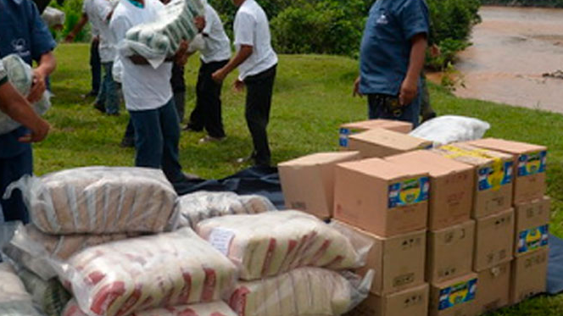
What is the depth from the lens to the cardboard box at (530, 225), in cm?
355.3
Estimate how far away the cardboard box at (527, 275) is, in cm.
357.6
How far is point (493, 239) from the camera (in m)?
3.361
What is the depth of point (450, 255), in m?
3.197
